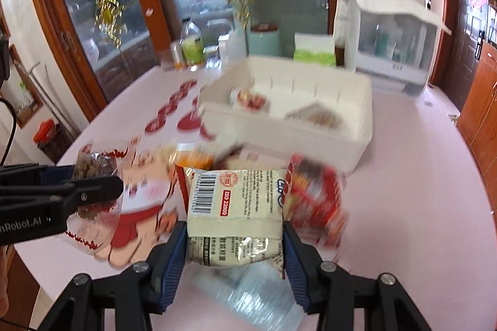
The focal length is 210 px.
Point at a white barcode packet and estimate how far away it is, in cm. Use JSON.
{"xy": [235, 212], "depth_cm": 10.6}
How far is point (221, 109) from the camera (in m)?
0.34
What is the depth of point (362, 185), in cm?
29.6
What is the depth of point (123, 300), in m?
0.05
